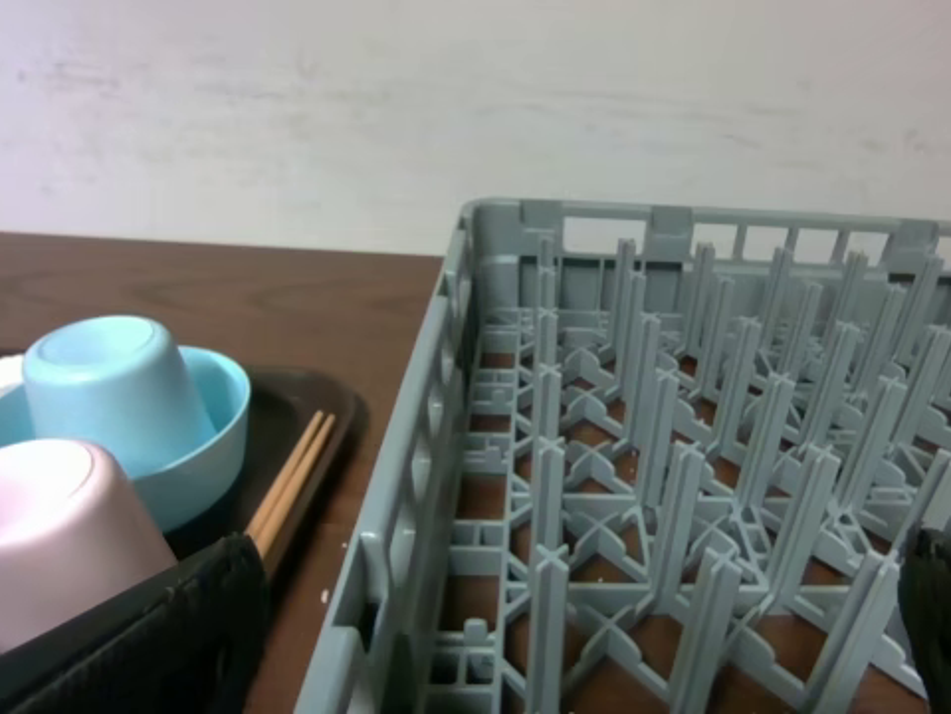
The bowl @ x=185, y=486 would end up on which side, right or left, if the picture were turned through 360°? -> left
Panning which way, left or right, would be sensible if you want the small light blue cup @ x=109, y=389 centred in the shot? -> left
